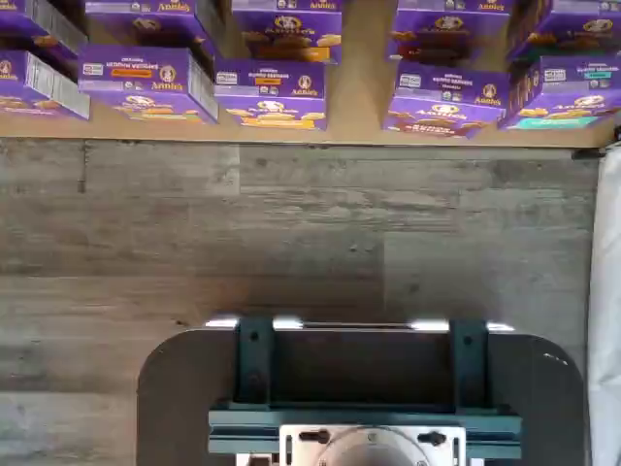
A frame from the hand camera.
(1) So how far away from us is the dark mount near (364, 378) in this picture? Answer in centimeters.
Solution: Its depth is about 65.4 centimeters.
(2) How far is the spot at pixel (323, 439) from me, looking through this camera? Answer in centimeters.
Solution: I'd say 58.8 centimeters.
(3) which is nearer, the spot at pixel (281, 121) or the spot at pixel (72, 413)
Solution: Looks like the spot at pixel (281, 121).
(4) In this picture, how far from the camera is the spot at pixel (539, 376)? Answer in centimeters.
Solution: Maybe 64.5 centimeters.
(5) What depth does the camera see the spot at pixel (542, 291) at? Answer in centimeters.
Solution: Maybe 97.2 centimeters.
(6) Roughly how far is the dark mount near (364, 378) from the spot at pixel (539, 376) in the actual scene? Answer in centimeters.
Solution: roughly 19.1 centimeters
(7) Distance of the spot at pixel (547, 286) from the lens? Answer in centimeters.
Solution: Looks like 97.1 centimeters.
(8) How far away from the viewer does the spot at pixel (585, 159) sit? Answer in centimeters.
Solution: 96.4 centimeters.
